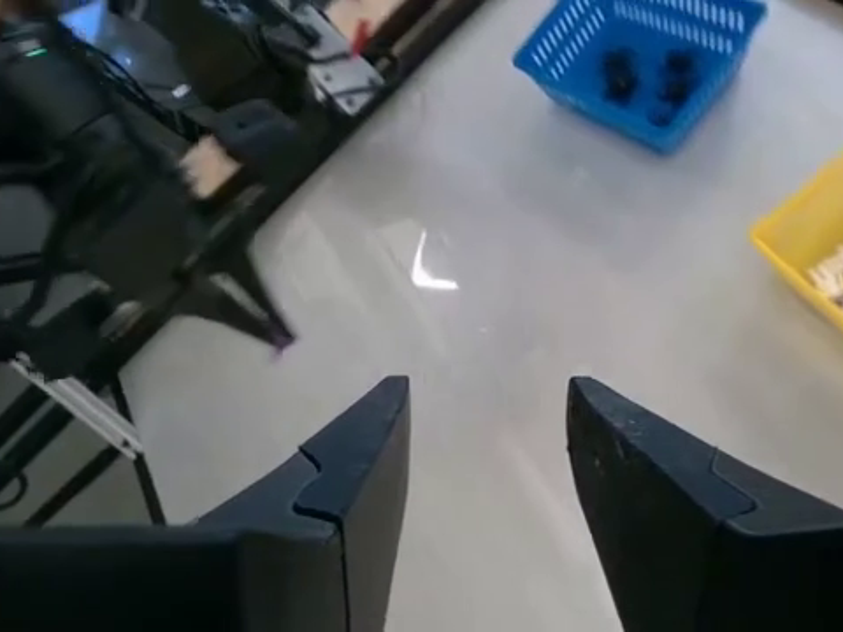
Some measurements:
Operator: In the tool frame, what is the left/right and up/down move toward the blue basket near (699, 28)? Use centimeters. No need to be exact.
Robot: right 18cm, then up 11cm
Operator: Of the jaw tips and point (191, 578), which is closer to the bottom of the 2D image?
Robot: point (191, 578)
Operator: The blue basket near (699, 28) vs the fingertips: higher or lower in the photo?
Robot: higher
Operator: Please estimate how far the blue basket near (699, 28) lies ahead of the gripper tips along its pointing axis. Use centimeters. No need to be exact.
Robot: 39cm
